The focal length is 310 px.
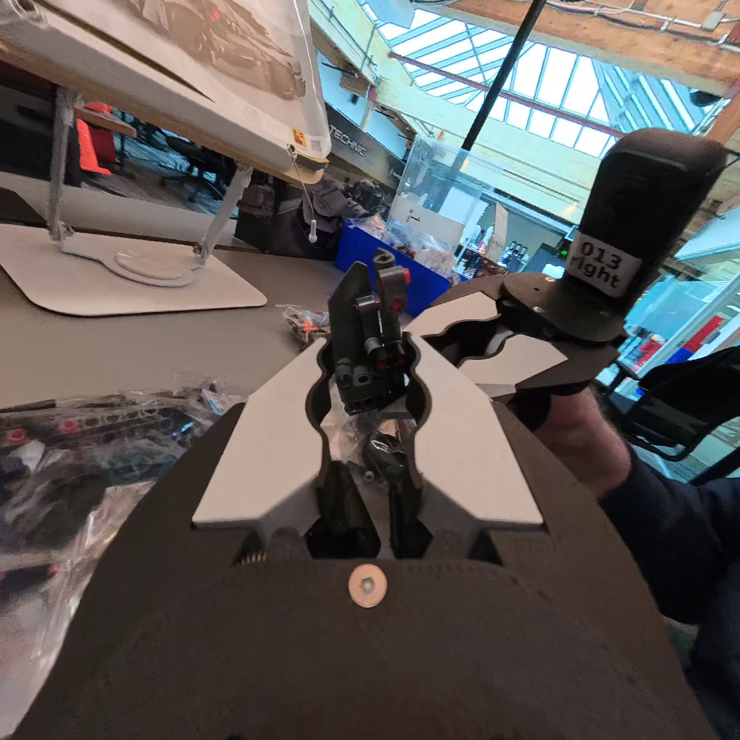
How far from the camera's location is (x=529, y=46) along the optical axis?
4575mm

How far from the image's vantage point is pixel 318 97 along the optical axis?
1.172 ft

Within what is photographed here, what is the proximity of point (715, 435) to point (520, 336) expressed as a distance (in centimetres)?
540.9

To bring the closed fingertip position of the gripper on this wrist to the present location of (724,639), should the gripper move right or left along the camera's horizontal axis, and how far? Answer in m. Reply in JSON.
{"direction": "right", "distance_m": 0.246}

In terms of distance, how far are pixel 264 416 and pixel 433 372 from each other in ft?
0.18

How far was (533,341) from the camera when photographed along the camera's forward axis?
6.61 inches

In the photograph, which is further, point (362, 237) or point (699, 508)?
point (362, 237)

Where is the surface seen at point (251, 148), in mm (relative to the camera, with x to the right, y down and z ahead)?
(-116, -216, 303)

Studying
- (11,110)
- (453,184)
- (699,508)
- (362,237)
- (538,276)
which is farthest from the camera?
(11,110)

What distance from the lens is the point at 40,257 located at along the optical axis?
0.940 ft

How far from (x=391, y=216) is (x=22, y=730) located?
0.72m

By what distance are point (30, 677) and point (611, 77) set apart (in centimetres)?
657.1

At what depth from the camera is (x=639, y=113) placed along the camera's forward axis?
4.24 m

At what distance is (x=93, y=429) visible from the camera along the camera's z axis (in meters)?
0.15

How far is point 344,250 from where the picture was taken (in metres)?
0.71

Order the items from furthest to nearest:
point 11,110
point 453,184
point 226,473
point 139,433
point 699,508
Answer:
point 11,110 → point 453,184 → point 699,508 → point 139,433 → point 226,473

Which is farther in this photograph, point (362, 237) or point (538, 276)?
point (362, 237)

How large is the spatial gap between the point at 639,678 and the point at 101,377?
0.28m

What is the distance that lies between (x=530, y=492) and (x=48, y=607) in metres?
0.17

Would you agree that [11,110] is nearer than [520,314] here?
No

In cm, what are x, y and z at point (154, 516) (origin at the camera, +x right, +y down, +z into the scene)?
(-4.4, 3.0, 6.3)

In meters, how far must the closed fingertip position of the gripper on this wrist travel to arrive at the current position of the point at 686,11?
4.89

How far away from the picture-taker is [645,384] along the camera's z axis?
1.72 m

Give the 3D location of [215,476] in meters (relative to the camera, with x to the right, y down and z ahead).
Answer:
(-0.035, 0.024, 0.071)

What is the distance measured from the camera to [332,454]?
0.806 feet

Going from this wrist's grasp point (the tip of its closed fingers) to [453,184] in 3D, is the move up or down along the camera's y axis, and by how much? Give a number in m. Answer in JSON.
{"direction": "up", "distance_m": 0.331}

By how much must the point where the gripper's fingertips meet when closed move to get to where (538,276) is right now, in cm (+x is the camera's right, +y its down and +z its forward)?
(11.4, -4.8, 5.8)
